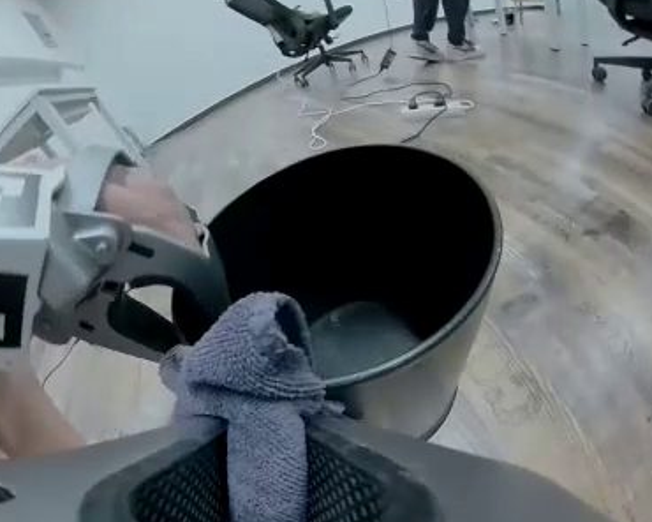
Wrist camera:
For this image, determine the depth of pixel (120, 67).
Its depth is about 228.1 cm.
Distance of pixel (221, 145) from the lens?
Its depth is about 154.8 cm.
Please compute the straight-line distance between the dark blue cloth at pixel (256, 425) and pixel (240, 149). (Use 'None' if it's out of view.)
Estimated: 145.9 cm.
